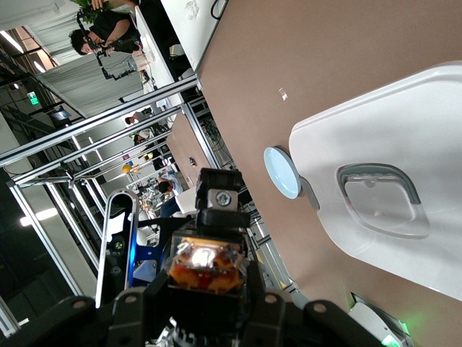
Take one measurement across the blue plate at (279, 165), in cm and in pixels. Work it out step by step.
Actual size ~ 17.8 cm
Edges: (270, 147), (295, 197)
Size in pixels = sqrt((295 - 270)**2 + (197 - 147)**2) = 56 px
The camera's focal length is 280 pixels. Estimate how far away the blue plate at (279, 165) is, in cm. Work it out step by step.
Distance = focal length * actual size / size in pixels = 280 * 17.8 / 56 = 89.0 cm
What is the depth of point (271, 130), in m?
0.867
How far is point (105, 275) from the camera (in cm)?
23.4
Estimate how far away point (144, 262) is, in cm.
25.0
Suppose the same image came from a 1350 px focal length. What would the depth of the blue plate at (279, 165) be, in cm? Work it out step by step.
Distance = focal length * actual size / size in pixels = 1350 * 17.8 / 56 = 429.1 cm
